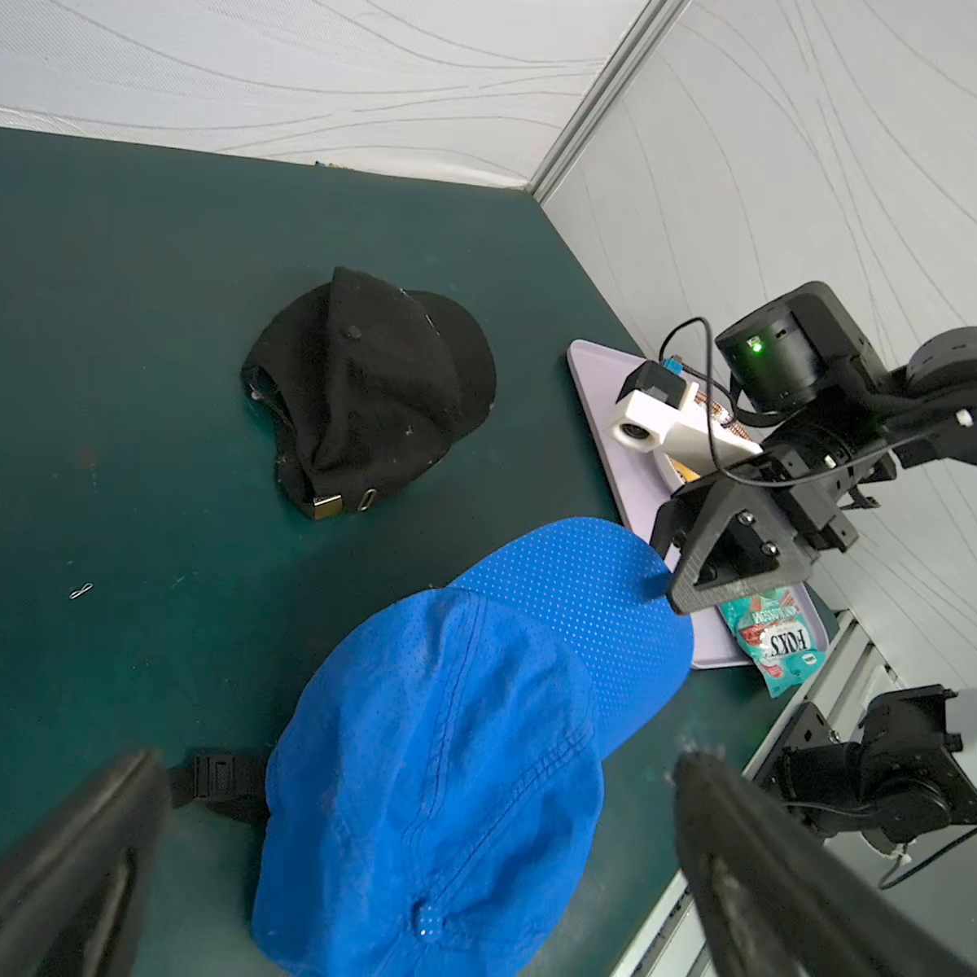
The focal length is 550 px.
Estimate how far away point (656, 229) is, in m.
0.774
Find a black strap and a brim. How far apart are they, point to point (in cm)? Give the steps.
Black strap: at (217, 778), depth ≈ 29.9 cm
Brim: at (581, 575), depth ≈ 31.6 cm
Difference across the image ≈ 22.7 cm
Depth difference = 31.6 − 29.9 = 1.7 cm
Distance = √(difference across the image² + depth difference²) = √(22.7² + 1.7²) = 22.8 cm
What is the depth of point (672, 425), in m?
0.333
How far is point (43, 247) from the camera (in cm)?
40.4
